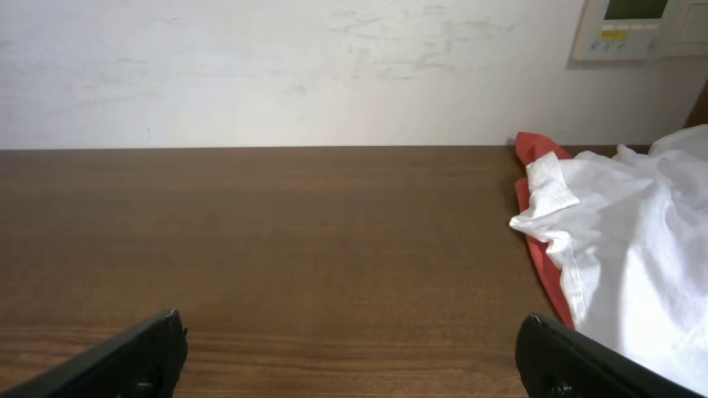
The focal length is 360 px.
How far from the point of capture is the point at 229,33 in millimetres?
536

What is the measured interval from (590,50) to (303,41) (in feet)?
1.419

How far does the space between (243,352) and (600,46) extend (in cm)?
62.8

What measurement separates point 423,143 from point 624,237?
1.166ft

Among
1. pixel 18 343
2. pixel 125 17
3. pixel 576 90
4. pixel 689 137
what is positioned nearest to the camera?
pixel 18 343

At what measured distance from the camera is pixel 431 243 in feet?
1.285

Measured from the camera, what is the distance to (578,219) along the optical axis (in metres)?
0.372

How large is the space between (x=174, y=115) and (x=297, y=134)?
206 mm

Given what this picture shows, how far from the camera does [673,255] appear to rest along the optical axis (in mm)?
288

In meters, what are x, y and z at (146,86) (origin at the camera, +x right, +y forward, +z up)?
(-0.329, 0.573, 0.179)

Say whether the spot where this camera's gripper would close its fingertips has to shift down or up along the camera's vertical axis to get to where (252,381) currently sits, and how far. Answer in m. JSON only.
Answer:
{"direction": "down", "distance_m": 0.098}

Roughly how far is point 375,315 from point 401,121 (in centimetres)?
38.1

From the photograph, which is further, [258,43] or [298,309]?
[258,43]

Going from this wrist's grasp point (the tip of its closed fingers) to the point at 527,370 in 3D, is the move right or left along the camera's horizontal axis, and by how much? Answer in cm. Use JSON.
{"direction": "right", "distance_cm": 4.5}

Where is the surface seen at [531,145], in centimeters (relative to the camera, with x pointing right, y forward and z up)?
(27.5, 54.3, 8.0)

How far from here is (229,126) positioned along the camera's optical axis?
1.997ft

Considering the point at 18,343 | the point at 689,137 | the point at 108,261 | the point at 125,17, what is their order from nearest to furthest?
the point at 18,343 < the point at 108,261 < the point at 689,137 < the point at 125,17

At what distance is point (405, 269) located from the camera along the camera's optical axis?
35.7 cm

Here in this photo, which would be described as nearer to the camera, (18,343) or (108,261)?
(18,343)

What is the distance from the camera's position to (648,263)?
0.289 meters

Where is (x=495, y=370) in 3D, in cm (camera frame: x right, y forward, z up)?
(10.6, 26.2, -12.7)

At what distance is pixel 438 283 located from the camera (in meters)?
0.340

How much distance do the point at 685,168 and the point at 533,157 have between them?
16.4cm

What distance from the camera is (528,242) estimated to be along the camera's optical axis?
388 millimetres

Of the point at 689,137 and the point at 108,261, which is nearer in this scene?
the point at 108,261

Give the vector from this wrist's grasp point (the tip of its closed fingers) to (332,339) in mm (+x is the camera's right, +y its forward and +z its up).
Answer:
(-15, 192, -79)

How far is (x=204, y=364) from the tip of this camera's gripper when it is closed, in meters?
0.226
